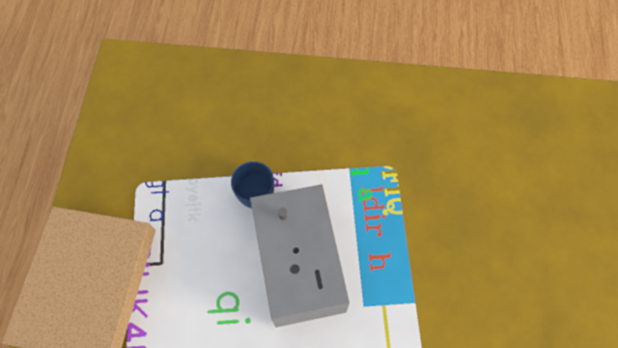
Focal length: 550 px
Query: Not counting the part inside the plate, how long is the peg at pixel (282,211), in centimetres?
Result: 1.2
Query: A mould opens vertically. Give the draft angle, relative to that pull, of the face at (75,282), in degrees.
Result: 90
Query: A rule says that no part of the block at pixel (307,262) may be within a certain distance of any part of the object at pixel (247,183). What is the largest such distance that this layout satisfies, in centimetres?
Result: 0.6
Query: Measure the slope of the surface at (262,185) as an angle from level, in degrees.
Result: 0
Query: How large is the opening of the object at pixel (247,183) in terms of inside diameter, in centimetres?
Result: 4.0
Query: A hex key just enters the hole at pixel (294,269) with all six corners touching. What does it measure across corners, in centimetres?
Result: 0.9
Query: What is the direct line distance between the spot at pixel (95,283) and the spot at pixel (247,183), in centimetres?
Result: 17.5
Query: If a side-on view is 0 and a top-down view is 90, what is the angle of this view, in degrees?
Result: 67
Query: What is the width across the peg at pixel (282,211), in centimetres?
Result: 0.8
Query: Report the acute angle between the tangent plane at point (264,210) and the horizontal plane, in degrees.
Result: 0
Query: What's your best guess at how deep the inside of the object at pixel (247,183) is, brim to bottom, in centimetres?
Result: 2.5
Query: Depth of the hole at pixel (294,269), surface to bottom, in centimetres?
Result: 0.7
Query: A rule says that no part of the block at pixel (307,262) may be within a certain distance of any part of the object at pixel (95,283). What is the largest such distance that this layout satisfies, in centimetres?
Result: 10.2
